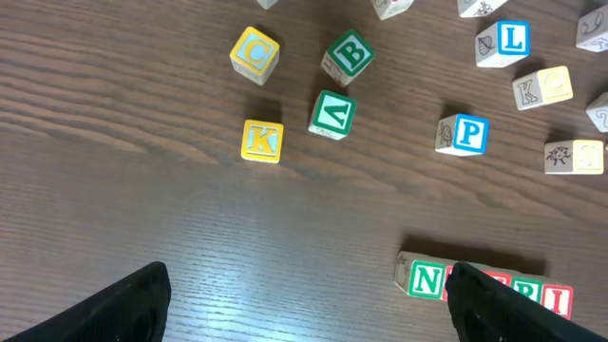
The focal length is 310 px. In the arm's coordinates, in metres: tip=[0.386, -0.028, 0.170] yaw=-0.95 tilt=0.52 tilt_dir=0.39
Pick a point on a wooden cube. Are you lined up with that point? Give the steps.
Wooden cube: at (573, 156)
Where the gripper would land: (278, 218)
Gap right in the image ≈ 0.258 m
Gap up in the image ≈ 0.056 m
Image right, in the arm's axes = (cos(yaw), sin(yaw)) = (cos(-0.95), sin(-0.95)) = (0.582, -0.813)
Image up, in the arm's axes = (-sin(yaw), cos(yaw)) = (0.813, 0.582)
Move = gap right * image right + gap up * image up = 0.258 * (0.582, -0.813) + 0.056 * (0.813, 0.582) = (0.196, -0.177) m
Target = tip + move = (0.386, -0.028) + (0.196, -0.177) = (0.582, -0.205) m
Distance to move = sqrt(0.196^2 + (-0.177)^2) = 0.264 m
Lined up (within 0.02 m)? 0.264 >= 0.02, so no
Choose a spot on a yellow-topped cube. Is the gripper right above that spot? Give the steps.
Yellow-topped cube: at (262, 133)
Where the gripper would land: (278, 218)
Gap right in the image ≈ -0.014 m
Gap up in the image ≈ 0.069 m
Image right, in the arm's axes = (cos(yaw), sin(yaw)) = (cos(-0.95), sin(-0.95)) = (0.582, -0.813)
Image up, in the arm's axes = (-sin(yaw), cos(yaw)) = (0.813, 0.582)
Move = gap right * image right + gap up * image up = -0.014 * (0.582, -0.813) + 0.069 * (0.813, 0.582) = (0.048, 0.052) m
Target = tip + move = (0.386, -0.028) + (0.048, 0.052) = (0.434, 0.024) m
Distance to move = sqrt(0.048^2 + 0.052^2) = 0.071 m
Lined up (within 0.02 m)? 0.071 >= 0.02, so no
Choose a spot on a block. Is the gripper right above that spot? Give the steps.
Block: at (254, 55)
Where the gripper would land: (278, 218)
Gap right in the image ≈ -0.022 m
Gap up in the image ≈ 0.131 m
Image right, in the arm's axes = (cos(yaw), sin(yaw)) = (cos(-0.95), sin(-0.95)) = (0.582, -0.813)
Image up, in the arm's axes = (-sin(yaw), cos(yaw)) = (0.813, 0.582)
Move = gap right * image right + gap up * image up = -0.022 * (0.582, -0.813) + 0.131 * (0.813, 0.582) = (0.094, 0.094) m
Target = tip + move = (0.386, -0.028) + (0.094, 0.094) = (0.480, 0.066) m
Distance to move = sqrt(0.094^2 + 0.094^2) = 0.133 m
Lined up (within 0.02 m)? 0.133 >= 0.02, so no
